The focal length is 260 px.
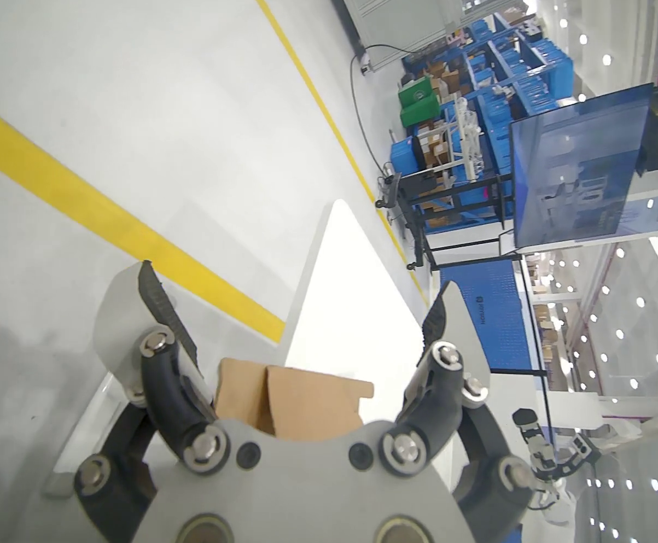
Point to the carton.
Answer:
[290, 404]

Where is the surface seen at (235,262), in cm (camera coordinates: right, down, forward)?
(-34.8, -3.3, 95.5)

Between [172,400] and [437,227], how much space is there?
3765 millimetres

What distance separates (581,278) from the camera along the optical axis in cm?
452.5

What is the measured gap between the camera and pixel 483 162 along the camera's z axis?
8.759 feet

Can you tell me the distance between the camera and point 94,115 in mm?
601

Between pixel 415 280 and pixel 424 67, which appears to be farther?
pixel 424 67

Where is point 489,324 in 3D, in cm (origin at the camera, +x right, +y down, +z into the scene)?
(199.9, 66.2, 337.0)

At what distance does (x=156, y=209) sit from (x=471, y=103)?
4405 mm

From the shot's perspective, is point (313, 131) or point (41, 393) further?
point (313, 131)

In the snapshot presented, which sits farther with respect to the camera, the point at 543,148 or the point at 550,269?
the point at 550,269

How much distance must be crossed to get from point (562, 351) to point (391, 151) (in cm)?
451.8

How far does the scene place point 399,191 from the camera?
2.516 meters

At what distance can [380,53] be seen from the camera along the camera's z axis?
2567 mm

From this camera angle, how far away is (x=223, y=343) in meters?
0.864

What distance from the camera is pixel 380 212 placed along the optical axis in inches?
97.19

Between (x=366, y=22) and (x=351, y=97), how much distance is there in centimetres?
82.7

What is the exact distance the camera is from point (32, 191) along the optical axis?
0.483 m
